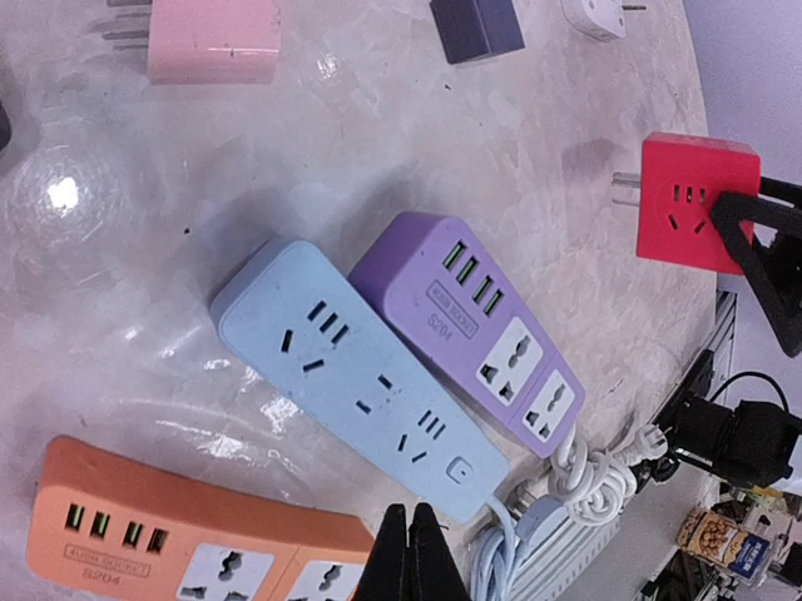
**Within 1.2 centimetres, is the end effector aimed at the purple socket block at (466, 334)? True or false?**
false

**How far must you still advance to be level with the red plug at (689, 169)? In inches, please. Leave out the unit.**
4.3

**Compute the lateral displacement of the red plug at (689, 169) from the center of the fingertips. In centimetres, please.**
right: 12.8

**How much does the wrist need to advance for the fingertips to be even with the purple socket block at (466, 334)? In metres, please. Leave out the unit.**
0.095

